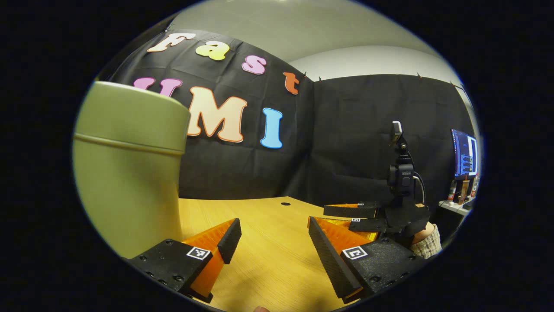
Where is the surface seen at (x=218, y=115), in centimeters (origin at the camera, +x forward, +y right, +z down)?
(63.4, -28.6, -25.1)

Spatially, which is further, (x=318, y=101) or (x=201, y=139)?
(x=318, y=101)

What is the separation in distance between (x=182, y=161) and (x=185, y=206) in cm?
22.9

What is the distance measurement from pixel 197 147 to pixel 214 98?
30.3 cm

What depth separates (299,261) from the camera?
0.224m

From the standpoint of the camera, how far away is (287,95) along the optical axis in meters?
0.955

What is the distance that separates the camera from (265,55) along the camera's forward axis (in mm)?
826

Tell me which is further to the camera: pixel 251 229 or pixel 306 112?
pixel 306 112

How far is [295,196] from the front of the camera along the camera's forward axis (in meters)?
1.007

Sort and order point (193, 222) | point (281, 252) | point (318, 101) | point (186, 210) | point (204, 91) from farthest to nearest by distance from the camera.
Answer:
point (318, 101) → point (204, 91) → point (186, 210) → point (193, 222) → point (281, 252)

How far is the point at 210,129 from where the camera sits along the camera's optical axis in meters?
0.611

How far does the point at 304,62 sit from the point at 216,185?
2090 millimetres

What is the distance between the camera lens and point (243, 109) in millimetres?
724

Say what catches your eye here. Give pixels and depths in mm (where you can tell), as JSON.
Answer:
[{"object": "stand", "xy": [400, 173]}, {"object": "green desktop bin", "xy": [125, 173]}, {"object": "wooden table", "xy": [268, 212], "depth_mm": 573}, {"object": "lit monitor", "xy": [465, 157]}]

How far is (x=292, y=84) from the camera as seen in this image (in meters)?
0.999

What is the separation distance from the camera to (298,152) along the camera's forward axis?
1019 mm

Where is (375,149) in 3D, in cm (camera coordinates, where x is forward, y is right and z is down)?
(77.6, 69.4, -7.6)

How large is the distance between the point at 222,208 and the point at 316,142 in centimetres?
87.1
